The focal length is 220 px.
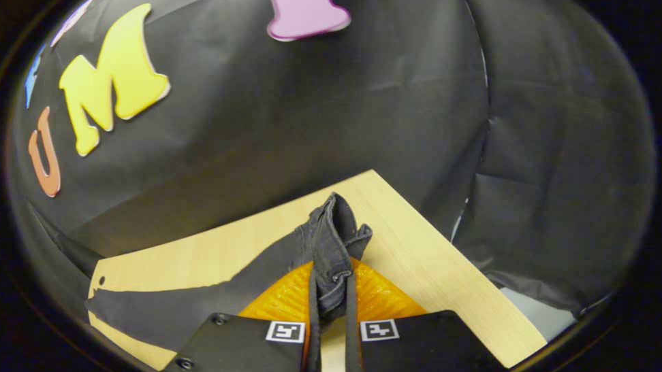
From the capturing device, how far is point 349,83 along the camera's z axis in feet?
1.28

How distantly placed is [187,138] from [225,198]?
0.581 ft

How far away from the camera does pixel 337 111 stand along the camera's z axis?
1.376 ft

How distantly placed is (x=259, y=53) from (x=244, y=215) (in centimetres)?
40.8

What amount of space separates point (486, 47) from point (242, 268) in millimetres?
815

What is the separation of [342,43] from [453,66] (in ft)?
0.94

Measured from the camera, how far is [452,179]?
0.60 metres

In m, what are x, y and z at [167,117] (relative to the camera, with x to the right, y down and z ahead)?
(-0.311, -0.141, 0.309)

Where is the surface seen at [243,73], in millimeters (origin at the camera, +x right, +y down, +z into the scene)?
(-155, -223, 314)

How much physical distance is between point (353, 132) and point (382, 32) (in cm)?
26.8

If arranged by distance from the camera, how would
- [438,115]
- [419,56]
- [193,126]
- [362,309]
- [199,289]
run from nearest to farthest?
[362,309] < [199,289] < [193,126] < [419,56] < [438,115]

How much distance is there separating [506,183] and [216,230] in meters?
0.87

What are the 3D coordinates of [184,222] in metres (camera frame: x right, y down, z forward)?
(-0.370, 0.110, 0.455)

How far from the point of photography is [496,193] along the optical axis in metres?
0.59

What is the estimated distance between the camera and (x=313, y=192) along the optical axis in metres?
0.52

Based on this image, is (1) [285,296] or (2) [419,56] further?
(2) [419,56]

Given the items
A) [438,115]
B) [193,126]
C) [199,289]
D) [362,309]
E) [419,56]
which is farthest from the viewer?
[438,115]

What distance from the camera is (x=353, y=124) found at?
0.45 metres

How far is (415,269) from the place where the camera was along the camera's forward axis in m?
0.27

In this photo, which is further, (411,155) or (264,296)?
(411,155)

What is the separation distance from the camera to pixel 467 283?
0.708 ft

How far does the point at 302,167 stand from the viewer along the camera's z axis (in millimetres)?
472

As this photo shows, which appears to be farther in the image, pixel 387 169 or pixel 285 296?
pixel 387 169
